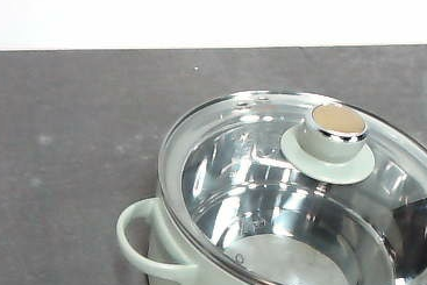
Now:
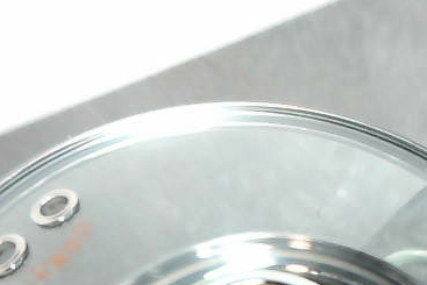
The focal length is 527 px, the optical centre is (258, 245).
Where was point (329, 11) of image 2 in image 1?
[403, 49]
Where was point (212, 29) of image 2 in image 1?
[314, 31]
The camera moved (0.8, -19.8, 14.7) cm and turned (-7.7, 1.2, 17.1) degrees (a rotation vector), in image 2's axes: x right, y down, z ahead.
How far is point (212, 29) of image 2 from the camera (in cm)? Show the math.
Match in image 1: (314, 31)
Lens distortion: small
Corrected for the turn = (314, 31) rotated by (7.7, -1.2, -17.1) degrees = (226, -62)
Shift in y = -62 − 29 = -91 px
Pixels from centre = -62 − 245 = -307 px
Depth = (focal length × move down − pixels from centre × move ahead) / shift = (527 × (-19.8) − (-307) × 14.7) / (-91) = (-10434.6 − (-4512.9)) / (-91) = -5921.7 / (-91) = 65.1 cm
